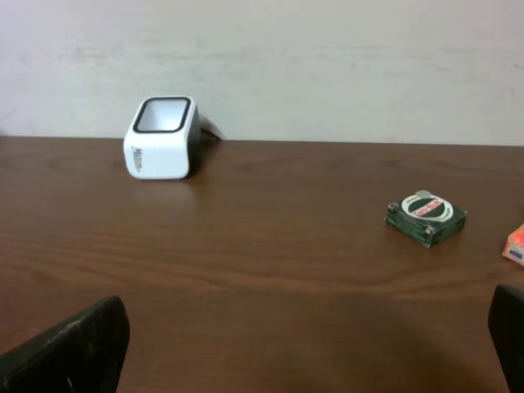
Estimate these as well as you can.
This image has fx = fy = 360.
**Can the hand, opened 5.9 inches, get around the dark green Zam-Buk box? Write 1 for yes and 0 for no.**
1

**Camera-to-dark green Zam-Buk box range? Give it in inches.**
~15.1 inches

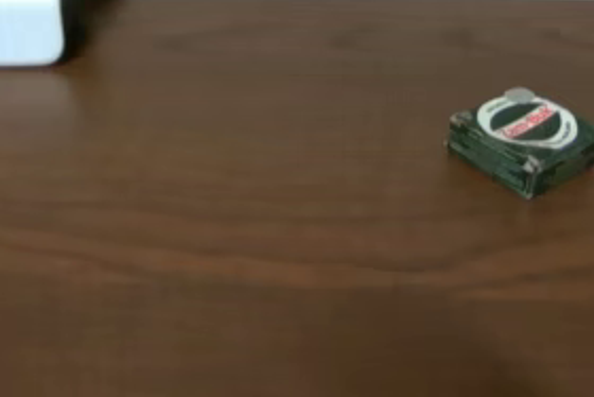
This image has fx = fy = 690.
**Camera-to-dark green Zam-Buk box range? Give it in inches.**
~15.1 inches

